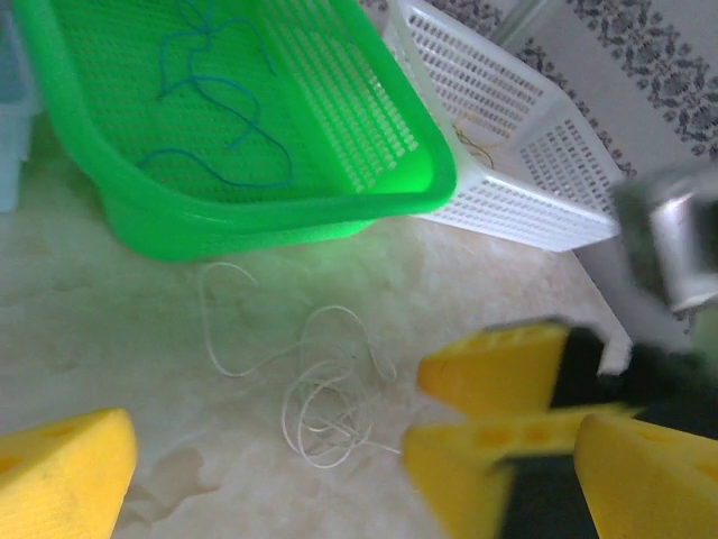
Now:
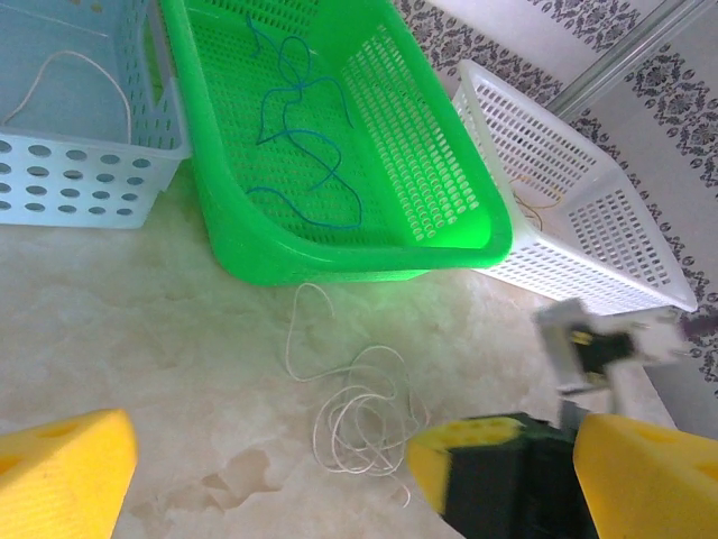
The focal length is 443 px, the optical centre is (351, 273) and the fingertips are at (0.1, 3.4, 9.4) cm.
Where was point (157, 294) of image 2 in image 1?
[44, 287]
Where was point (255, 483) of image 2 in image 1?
[187, 486]
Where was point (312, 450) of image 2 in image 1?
[256, 438]
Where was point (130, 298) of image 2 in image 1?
[9, 295]
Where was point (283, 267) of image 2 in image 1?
[200, 239]
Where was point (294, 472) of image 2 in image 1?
[235, 465]
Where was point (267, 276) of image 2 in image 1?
[183, 251]
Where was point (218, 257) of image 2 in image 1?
[119, 235]
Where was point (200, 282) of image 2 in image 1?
[99, 266]
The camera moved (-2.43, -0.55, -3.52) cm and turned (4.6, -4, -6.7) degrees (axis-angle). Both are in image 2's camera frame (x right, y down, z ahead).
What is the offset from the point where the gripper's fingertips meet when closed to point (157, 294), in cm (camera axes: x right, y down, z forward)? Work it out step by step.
Match in image 1: (44, 287)
Lens distortion: small
With the camera's turn undone = (44, 287) rotated by (-4.6, 4, 6.7) degrees = (85, 289)
Parallax in x = 85 − 157 = -72 px
Pixels from centre = 85 − 351 = -266 px
Depth = (focal length × move right − pixels from centre × move ahead) ÷ parallax = (443 × (-2.43) − (-266) × (-3.52)) ÷ (-72) = (-1076.49 − 936.32) ÷ (-72) = -2012.81 ÷ (-72) = 28.0 cm
Right of the camera = (x − centre x) × depth ÷ focal length = (157 − 351) × 28.0 ÷ 443 = -12.3 cm
Down from the camera = (y − centre y) × depth ÷ focal length = (294 − 273) × 28.0 ÷ 443 = 1.3 cm
From the fingertips = (right, down, depth) − fingertips = (-12.3, 1.3, 28.0) − (0.1, 3.4, 9.4) = (-12.4, -2.1, 18.6) cm
Would closing now pinch that exact spot? no
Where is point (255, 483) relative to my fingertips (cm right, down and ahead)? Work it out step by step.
Match in image 1: (187, 486)
Lens distortion: small
With the camera's turn undone = (187, 486) rotated by (-4.6, 4, 6.7) degrees = (189, 506)
Parallax in x = 189 − 255 = -66 px
Pixels from centre = 189 − 351 = -162 px
Depth = (focal length × move right − pixels from centre × move ahead) ÷ parallax = (443 × (-2.43) − (-162) × (-3.52)) ÷ (-66) = (-1076.49 − 570.24) ÷ (-66) = -1646.73 ÷ (-66) = 25.0 cm
Right of the camera ≈ -5.5 cm
Down from the camera ≈ 12.0 cm
From the fingertips = (right, down, depth) − fingertips = (-5.5, 12.0, 25.0) − (0.1, 3.4, 9.4) = (-5.6, 8.6, 15.6) cm
Would closing now pinch that exact spot? no
